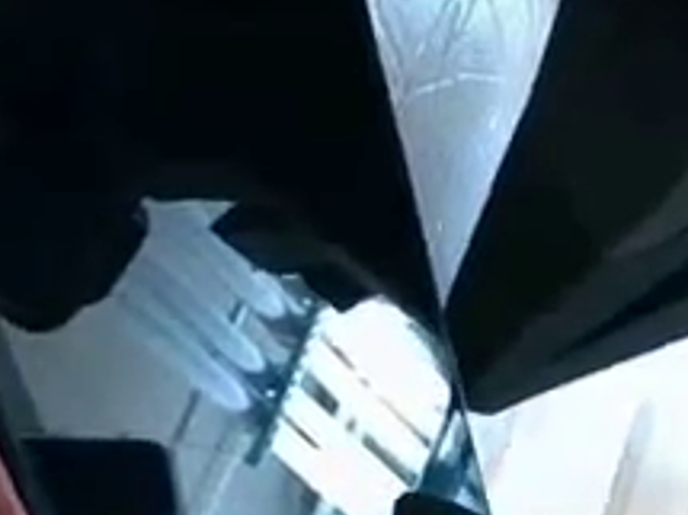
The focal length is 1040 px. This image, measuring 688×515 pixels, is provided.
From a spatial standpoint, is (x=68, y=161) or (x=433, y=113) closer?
(x=68, y=161)

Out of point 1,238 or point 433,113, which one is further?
point 433,113

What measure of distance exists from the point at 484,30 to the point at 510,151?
0.030m

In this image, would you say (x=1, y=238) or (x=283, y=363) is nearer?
(x=1, y=238)

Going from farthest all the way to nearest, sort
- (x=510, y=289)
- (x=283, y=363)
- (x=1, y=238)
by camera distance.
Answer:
(x=510, y=289) > (x=283, y=363) > (x=1, y=238)

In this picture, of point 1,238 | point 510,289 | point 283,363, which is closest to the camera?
point 1,238

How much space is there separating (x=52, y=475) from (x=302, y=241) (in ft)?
0.147

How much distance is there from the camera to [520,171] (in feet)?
0.470

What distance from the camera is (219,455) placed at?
0.118m

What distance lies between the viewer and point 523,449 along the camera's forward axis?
0.181m

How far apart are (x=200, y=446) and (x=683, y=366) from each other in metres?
0.147

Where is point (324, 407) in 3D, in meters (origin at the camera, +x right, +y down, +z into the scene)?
(-0.003, 0.019, 0.133)

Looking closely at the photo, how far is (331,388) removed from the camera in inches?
5.26

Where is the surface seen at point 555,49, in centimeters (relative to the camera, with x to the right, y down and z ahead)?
(2.5, -2.5, 14.0)

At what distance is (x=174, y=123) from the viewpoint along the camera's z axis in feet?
0.368

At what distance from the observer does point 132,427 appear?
10.7 centimetres

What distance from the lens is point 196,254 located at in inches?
4.52

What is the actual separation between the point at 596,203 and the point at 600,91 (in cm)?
1.5

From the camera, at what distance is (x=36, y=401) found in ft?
0.317

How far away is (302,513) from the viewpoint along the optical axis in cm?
12.9

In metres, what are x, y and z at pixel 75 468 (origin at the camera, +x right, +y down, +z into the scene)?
(-0.027, 0.021, 0.101)

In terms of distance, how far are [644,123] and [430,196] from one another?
31 millimetres
